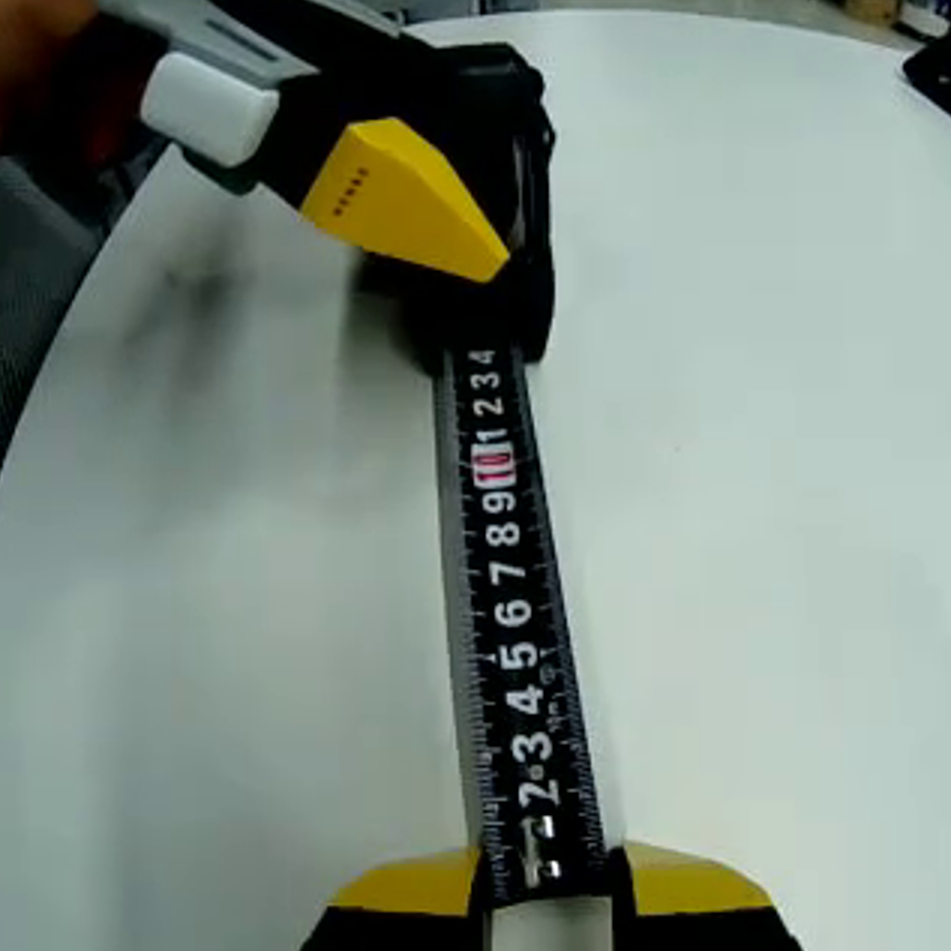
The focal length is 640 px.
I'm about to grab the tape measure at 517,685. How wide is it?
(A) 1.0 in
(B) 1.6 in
(A)
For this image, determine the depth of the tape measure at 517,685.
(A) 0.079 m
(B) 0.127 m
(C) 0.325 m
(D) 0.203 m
(B)
